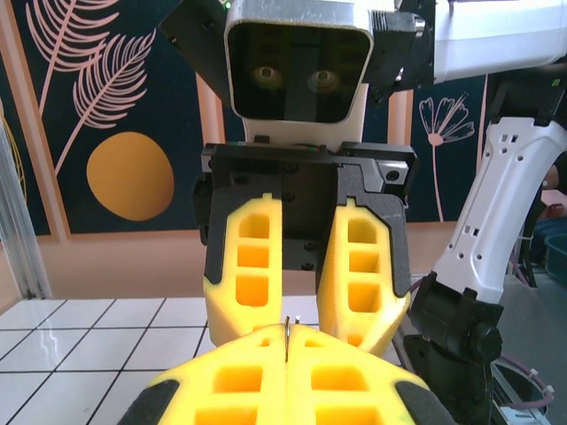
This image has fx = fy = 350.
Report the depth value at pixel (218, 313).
Pixel (218, 313) sits about 11.0 cm away.
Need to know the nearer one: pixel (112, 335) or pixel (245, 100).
Pixel (245, 100) is closer to the camera.
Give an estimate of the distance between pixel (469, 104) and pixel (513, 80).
~31.7 cm
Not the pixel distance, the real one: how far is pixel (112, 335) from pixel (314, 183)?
That's roughly 56.0 cm.
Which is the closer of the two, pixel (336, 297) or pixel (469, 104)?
Should be pixel (336, 297).
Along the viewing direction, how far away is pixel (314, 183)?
The depth is 15.1 cm.
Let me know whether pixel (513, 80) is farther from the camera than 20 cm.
yes
